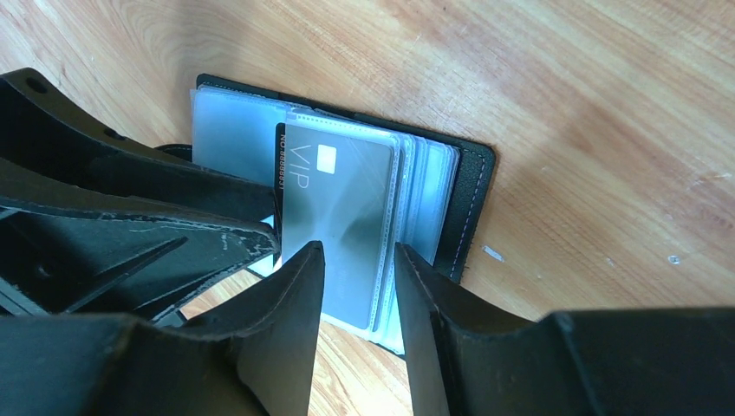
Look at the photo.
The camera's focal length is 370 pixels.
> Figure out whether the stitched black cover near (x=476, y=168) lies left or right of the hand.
right
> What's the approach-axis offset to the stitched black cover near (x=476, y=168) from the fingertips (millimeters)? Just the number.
14
